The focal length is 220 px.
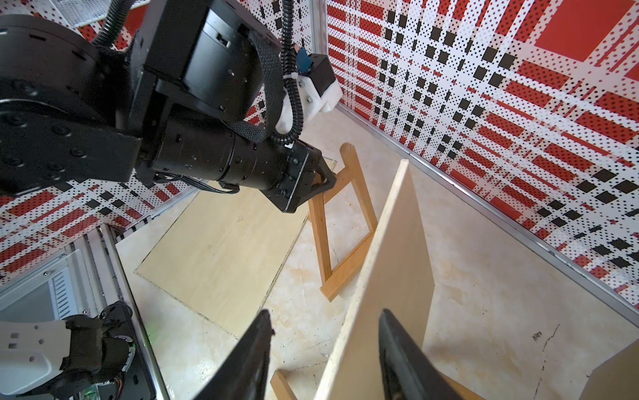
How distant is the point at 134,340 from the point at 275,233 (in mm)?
322

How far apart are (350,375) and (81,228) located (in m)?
0.723

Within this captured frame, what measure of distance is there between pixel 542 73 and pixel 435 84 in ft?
0.610

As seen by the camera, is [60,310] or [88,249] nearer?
[60,310]

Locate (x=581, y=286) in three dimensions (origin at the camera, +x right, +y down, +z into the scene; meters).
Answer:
(0.523, 0.169, 0.449)

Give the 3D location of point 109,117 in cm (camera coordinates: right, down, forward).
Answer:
(-12.0, -4.1, 12.5)

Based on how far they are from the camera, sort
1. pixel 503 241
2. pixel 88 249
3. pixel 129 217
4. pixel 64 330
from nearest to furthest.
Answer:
pixel 64 330 < pixel 503 241 < pixel 88 249 < pixel 129 217

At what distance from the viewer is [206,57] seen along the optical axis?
0.133 m

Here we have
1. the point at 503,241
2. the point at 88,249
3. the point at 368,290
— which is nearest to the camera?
the point at 368,290

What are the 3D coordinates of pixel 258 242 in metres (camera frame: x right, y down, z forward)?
(-0.148, 0.099, 0.523)

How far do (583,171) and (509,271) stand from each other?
0.705ft

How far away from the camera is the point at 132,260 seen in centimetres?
52.0

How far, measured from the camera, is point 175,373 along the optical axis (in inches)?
16.00

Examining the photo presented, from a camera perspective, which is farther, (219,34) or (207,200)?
(207,200)

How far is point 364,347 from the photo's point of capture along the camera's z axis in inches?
6.71

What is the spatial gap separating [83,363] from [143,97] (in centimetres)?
40.2

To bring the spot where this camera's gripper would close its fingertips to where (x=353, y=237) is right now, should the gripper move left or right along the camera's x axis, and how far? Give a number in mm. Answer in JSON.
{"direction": "right", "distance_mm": 75}

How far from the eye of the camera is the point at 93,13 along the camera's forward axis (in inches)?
12.20

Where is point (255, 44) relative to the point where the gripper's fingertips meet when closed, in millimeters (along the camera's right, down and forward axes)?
(-39, -134, 36)

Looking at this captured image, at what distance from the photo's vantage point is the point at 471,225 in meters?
0.526

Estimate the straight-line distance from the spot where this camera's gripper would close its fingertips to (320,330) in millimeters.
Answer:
385

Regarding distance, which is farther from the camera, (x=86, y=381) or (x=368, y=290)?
(x=86, y=381)

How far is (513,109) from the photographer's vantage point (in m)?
0.426

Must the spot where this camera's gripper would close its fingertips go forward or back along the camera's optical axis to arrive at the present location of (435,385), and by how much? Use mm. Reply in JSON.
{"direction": "back", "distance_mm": 36}

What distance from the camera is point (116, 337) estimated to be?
409 millimetres

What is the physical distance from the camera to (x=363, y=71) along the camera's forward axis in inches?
25.26

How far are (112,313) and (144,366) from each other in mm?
127
